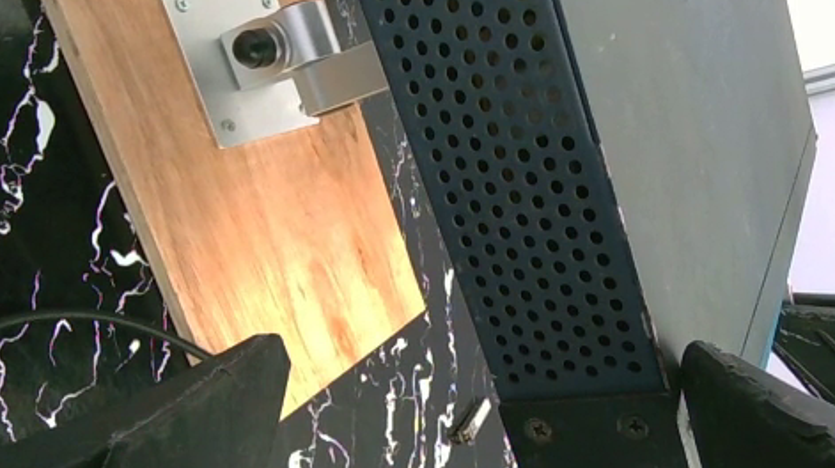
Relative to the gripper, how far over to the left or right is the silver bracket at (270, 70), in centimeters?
Estimate: 14 cm to the left.

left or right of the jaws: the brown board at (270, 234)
My answer: left.

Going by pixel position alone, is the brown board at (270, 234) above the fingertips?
Yes.

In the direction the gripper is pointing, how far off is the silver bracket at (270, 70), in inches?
Looks like 11 in.

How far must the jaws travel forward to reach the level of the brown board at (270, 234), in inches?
The brown board at (270, 234) is 9 in ahead.

